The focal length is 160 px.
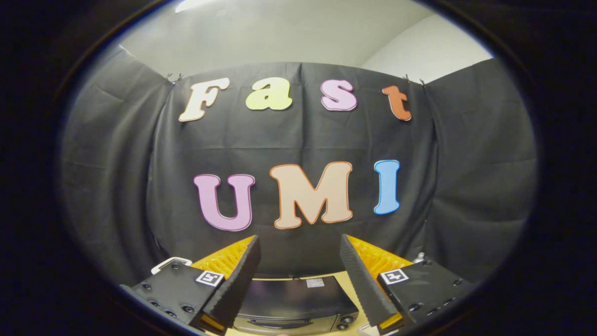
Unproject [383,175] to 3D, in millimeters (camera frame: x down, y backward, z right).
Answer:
(40, -711, 412)

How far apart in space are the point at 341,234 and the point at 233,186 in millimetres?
524

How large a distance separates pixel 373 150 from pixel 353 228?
1.423 ft

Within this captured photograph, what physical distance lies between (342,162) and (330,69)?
0.679 meters

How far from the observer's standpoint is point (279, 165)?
659 mm

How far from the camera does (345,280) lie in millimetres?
554

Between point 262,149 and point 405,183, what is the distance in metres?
0.751

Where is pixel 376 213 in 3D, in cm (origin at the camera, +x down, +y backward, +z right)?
(24.6, -68.2, 36.9)

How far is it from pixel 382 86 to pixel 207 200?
1.228 metres

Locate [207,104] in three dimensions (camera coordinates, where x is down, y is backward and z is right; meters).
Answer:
(-0.396, -0.715, -0.490)

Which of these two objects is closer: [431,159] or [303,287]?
[303,287]

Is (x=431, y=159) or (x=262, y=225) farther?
(x=431, y=159)

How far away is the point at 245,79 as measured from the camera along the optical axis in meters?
0.755

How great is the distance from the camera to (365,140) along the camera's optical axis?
0.733 m

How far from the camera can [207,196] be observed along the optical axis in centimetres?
62.5

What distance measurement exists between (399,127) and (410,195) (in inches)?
17.60

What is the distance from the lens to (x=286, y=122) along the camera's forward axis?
70.7 cm

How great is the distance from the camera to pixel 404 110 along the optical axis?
81.5 cm

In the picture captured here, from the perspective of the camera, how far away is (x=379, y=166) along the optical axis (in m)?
0.715

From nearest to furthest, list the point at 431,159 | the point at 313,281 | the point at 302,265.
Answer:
the point at 313,281
the point at 302,265
the point at 431,159

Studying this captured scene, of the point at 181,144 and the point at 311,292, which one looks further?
the point at 181,144

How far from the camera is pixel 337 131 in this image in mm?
723

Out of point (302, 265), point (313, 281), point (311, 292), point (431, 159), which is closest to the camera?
point (311, 292)
